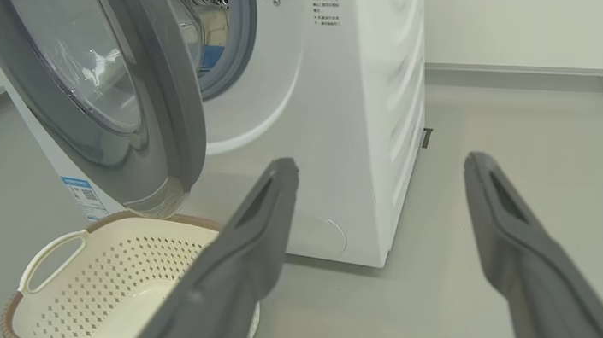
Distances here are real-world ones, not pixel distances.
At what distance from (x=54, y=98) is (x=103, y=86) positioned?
2.50 inches

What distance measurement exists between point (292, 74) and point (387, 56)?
0.12 m

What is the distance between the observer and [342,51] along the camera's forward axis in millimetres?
446

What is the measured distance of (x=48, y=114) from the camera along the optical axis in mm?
617

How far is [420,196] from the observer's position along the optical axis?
0.82 m

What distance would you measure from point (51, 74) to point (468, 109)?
0.86 meters

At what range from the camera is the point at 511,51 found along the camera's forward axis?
100.5cm

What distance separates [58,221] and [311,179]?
649 millimetres

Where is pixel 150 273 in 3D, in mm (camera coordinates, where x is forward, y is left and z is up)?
(765, 236, -164)

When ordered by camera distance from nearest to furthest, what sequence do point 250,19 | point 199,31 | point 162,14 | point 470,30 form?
point 162,14
point 250,19
point 199,31
point 470,30

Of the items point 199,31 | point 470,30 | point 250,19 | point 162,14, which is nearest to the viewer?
point 162,14

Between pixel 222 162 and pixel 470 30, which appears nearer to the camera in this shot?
pixel 222 162

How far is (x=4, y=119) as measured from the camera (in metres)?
1.46

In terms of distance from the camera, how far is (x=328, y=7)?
42.0 cm

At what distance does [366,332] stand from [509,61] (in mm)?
788

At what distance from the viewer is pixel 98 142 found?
0.58 metres

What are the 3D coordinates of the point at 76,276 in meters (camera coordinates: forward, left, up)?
(0.699, 0.318, -0.150)

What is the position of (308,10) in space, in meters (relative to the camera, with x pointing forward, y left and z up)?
(0.431, -0.006, 0.165)

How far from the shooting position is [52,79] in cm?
61.4

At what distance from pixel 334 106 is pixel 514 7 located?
72.1 centimetres

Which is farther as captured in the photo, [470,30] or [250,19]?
[470,30]

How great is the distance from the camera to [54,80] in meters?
0.61
